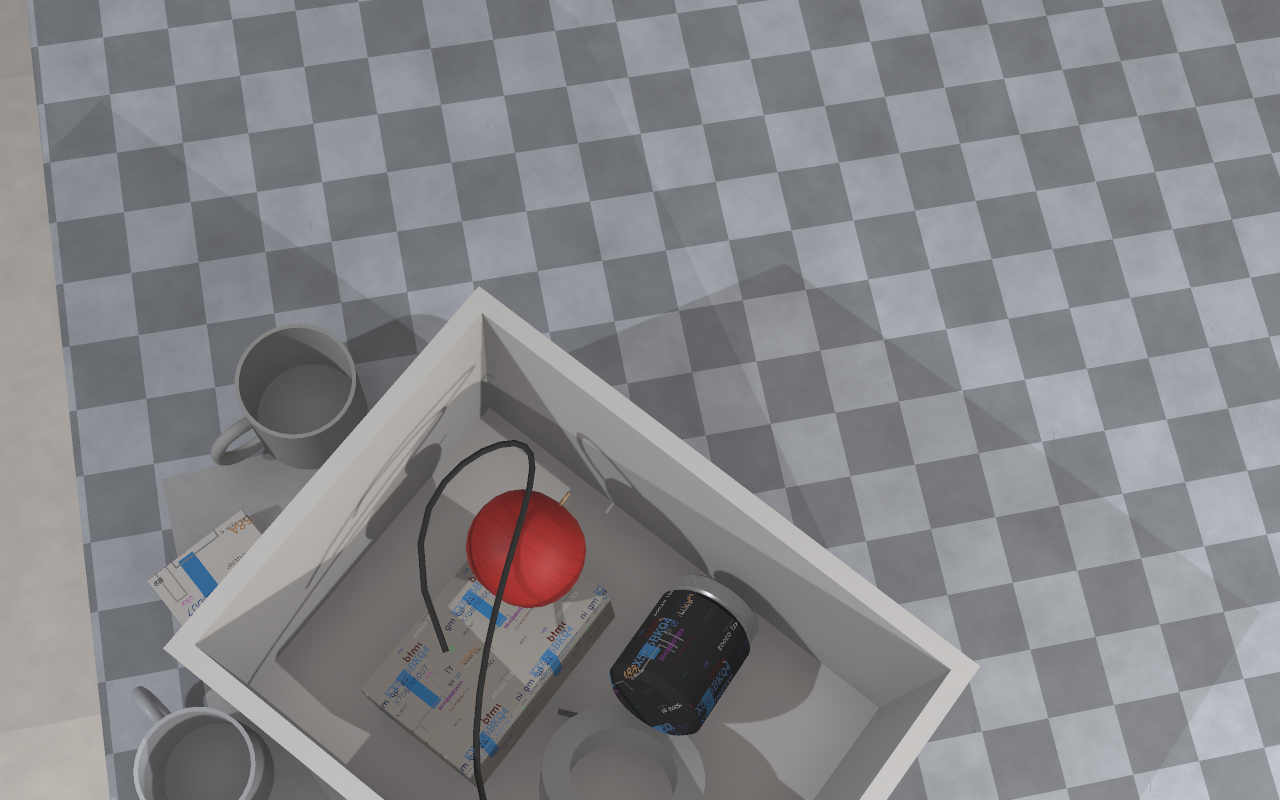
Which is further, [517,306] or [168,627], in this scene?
[517,306]

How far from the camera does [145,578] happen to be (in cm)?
121.4

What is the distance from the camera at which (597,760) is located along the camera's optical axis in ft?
3.92

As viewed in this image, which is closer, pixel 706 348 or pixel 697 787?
pixel 697 787

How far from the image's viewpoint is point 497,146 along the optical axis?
1.33 m

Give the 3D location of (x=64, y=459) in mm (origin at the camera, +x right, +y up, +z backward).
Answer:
(-765, -79, -2170)

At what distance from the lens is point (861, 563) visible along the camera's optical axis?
1254 millimetres

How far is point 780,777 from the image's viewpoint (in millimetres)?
1200

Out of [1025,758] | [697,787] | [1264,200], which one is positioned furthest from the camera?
[1264,200]

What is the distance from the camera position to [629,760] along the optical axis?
1.20m

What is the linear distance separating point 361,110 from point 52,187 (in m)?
0.25

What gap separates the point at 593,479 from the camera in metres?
1.23

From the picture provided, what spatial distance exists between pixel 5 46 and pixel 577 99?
4.364ft

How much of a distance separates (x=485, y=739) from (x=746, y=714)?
0.684 feet

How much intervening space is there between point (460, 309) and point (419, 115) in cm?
33.5

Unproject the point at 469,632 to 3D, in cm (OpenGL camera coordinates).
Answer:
(-11.9, -16.3, -114.4)

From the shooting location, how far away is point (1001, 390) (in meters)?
1.30
